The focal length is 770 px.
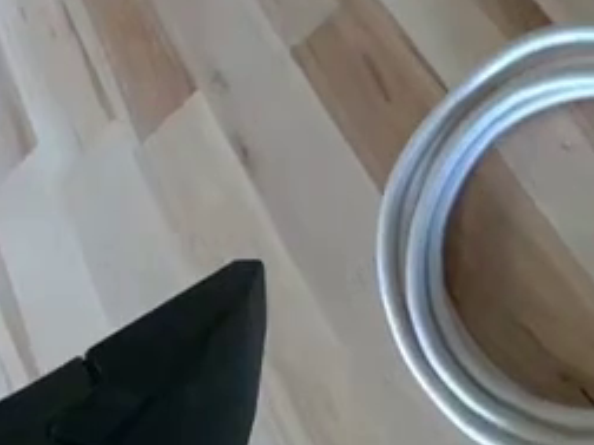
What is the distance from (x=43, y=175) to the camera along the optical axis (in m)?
0.391

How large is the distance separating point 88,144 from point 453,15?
190 millimetres

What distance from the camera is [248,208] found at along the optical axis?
0.319 meters

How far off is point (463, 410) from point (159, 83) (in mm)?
209

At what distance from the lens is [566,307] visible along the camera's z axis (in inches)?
9.49

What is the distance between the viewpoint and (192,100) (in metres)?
0.349

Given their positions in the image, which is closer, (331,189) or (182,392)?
(182,392)

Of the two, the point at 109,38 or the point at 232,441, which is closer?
the point at 232,441

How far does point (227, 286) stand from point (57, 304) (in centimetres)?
28.9

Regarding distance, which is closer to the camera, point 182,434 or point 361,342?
point 182,434

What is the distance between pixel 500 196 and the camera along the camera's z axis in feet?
0.854

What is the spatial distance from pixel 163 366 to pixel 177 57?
300 mm

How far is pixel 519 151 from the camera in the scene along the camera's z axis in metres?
0.259

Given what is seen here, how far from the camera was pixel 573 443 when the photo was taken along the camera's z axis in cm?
22.0

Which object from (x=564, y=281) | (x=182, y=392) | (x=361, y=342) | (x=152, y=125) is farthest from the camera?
(x=152, y=125)

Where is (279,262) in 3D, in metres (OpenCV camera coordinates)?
(-0.006, 0.015, 0.306)

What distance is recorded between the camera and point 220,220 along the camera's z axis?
326mm

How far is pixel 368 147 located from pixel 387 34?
4.7 centimetres

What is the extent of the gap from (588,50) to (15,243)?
0.285 m

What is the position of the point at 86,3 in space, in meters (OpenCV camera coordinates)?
(-0.107, -0.113, 0.402)

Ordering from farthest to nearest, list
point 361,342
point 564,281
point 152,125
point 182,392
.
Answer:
point 152,125
point 361,342
point 564,281
point 182,392

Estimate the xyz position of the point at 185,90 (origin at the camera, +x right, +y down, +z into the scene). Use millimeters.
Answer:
(-50, -60, 352)

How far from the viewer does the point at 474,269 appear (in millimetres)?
261
